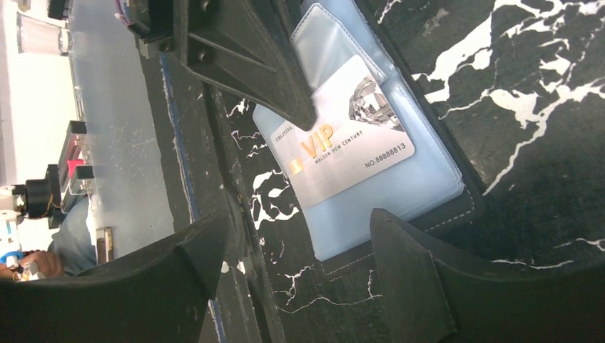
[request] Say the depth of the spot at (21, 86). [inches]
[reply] 71.8 inches
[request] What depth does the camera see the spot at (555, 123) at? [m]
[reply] 0.112 meters
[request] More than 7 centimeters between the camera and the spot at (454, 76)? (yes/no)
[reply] yes
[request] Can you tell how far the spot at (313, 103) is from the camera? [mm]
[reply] 171 millimeters
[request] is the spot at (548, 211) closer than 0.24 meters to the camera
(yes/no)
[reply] yes
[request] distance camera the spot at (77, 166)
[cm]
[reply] 66.6 centimeters
